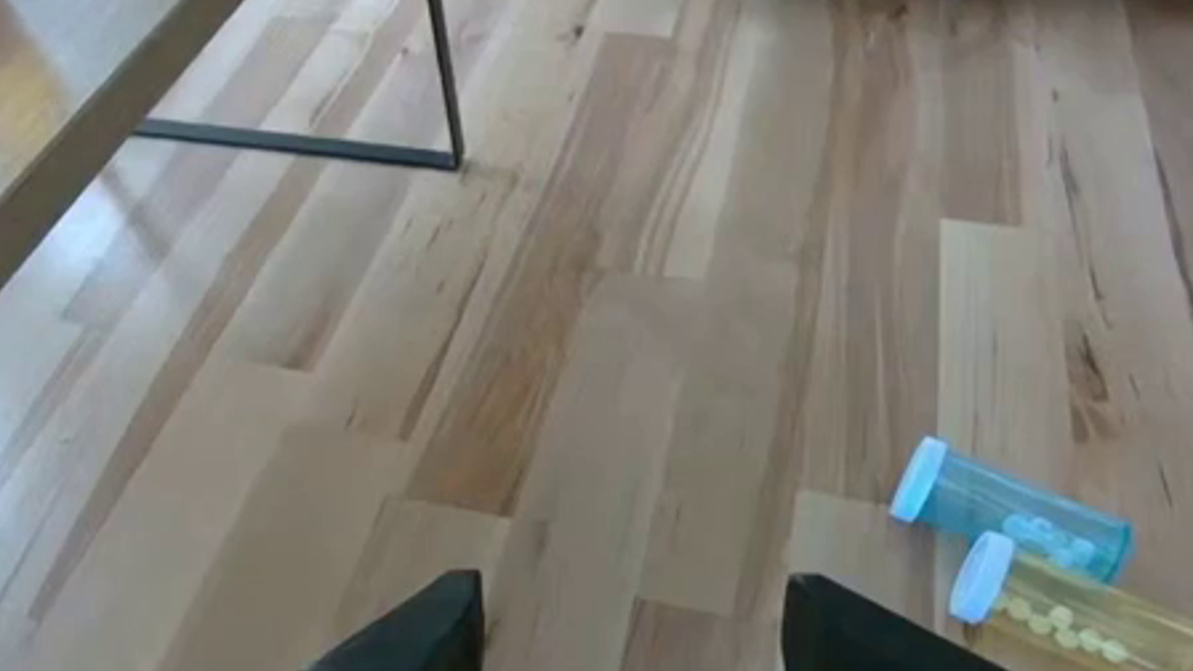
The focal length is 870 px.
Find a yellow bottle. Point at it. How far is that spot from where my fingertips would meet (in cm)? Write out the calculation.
Where the fingertips would meet: at (650, 616), depth ≈ 11.0 cm
Yellow bottle: at (1018, 595), depth ≈ 24.4 cm
Forward = object depth - fingertip depth = 24.4 - 11.0 = 13.4 cm
Right of the fingertips ≈ 11.7 cm
Down from the fingertips ≈ 1.8 cm
Distance = √(forward² + right² + down²) = √(13.4² + 11.7² + 1.8²) = 17.9 cm
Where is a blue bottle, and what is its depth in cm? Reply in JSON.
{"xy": [970, 499], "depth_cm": 25.5}
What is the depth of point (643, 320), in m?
0.32
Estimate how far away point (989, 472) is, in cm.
25.7
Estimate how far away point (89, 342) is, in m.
0.33
